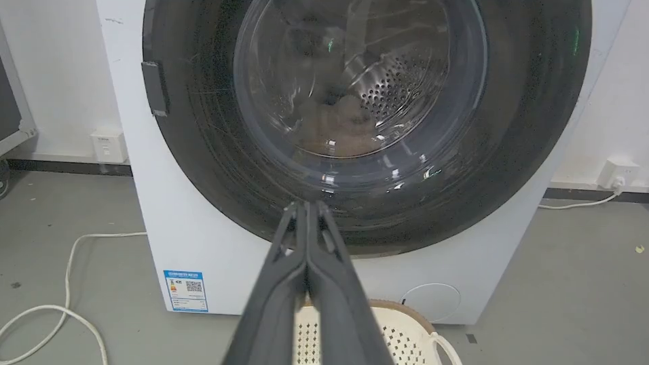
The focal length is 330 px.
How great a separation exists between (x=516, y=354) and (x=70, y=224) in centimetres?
111.1

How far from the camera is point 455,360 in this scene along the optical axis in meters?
0.429

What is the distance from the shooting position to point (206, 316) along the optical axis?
25.51 inches

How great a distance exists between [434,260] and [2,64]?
1218 mm

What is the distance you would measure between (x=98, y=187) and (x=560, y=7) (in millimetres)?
1198

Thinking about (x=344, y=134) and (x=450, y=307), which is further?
(x=450, y=307)

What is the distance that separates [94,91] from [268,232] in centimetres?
84.5

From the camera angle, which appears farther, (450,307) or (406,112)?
(450,307)

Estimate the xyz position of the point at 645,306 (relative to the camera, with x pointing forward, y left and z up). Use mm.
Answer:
(767, -761, -293)

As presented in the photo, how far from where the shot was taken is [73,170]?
108.1 centimetres

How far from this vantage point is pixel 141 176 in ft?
1.534

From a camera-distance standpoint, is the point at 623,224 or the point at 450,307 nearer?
the point at 450,307

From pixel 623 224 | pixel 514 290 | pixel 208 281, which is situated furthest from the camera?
pixel 623 224

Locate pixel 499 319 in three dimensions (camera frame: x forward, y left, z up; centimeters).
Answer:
(71.2, -37.7, -29.7)

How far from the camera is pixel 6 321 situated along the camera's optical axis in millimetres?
599

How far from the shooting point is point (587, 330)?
703 mm

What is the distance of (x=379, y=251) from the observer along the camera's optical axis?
18.97 inches

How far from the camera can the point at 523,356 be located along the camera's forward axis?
2.103ft

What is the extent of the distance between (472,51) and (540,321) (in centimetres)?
62.4

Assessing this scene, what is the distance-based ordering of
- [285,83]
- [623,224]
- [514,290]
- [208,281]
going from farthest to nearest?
[623,224]
[514,290]
[208,281]
[285,83]

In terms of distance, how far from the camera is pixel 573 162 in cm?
108.8

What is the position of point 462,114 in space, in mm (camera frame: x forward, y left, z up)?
(446, -183, 90)

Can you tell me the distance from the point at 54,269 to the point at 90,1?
2.223 feet
